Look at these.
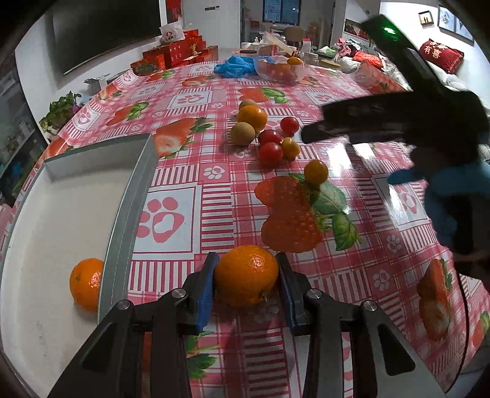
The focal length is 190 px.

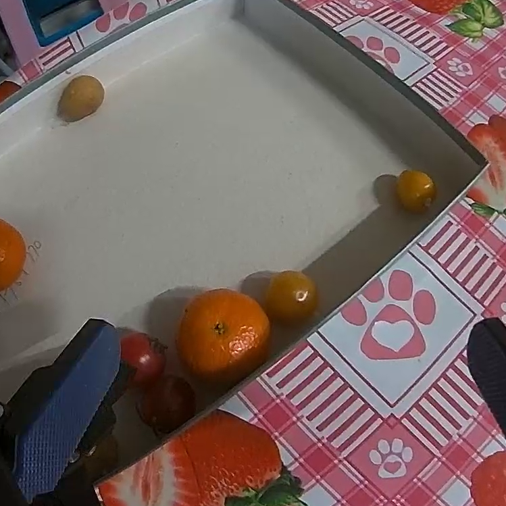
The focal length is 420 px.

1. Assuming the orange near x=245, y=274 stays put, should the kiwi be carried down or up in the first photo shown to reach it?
down
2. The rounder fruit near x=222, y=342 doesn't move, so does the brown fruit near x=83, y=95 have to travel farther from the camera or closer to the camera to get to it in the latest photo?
closer
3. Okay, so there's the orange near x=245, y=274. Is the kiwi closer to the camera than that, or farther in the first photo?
farther
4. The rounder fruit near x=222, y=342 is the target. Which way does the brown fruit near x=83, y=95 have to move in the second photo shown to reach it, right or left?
right
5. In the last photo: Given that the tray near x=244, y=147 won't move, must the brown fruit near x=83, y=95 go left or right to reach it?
right
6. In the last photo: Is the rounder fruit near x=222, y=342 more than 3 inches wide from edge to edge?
no
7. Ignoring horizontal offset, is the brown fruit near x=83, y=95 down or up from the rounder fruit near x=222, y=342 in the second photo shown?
up
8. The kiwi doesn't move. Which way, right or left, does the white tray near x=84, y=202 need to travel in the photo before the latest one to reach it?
right
